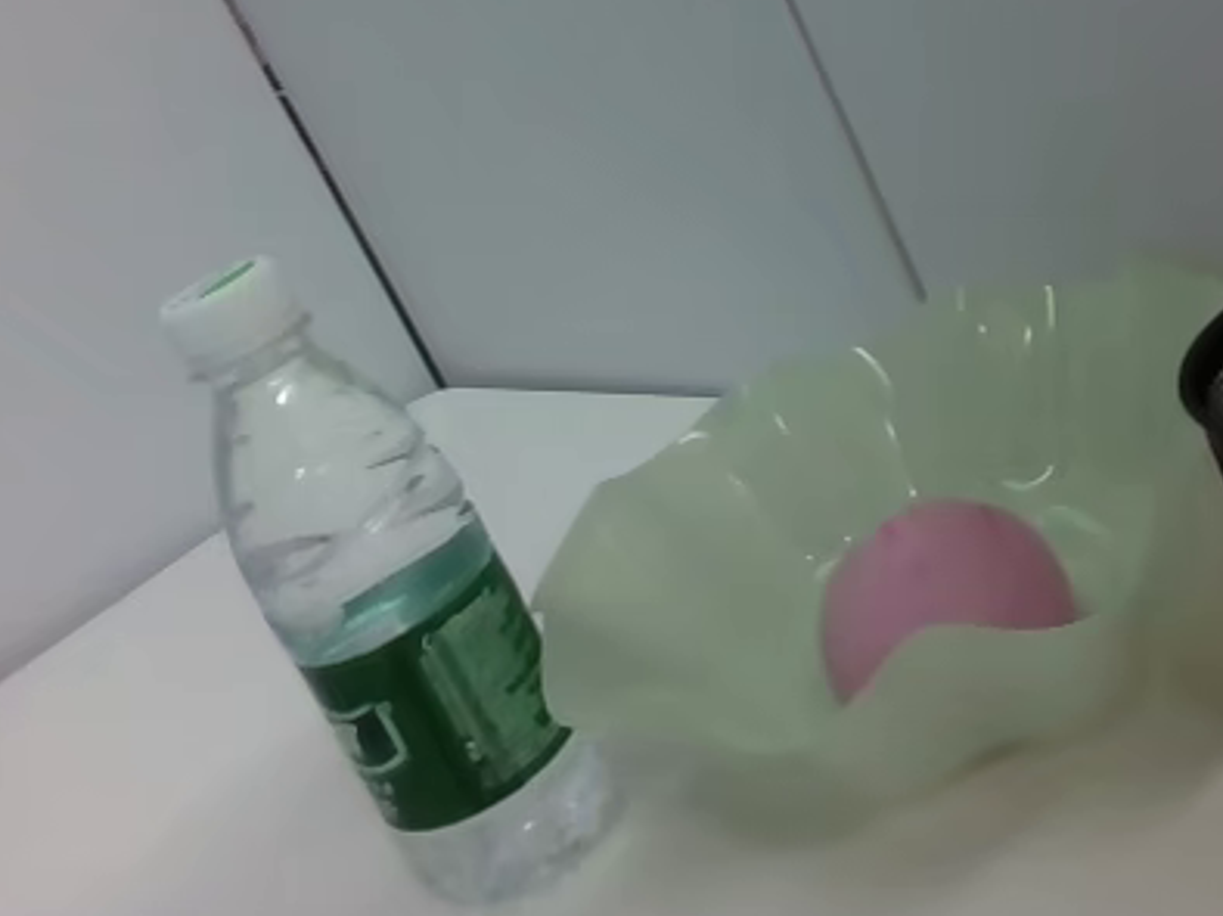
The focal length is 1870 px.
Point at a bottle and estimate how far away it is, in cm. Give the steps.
Pixel: (380, 579)
Endpoints: (216, 277), (543, 884)
Apparent size = √((543 − 216)² + (884 − 277)²) = 689 px
Physical size ≈ 17.9 cm
Distance from the camera = focal length × physical size ÷ apparent size = 1870 × 17.9 ÷ 689 = 48.6 cm
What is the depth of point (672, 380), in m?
0.80
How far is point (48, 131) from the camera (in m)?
0.85
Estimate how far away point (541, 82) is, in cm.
74.5
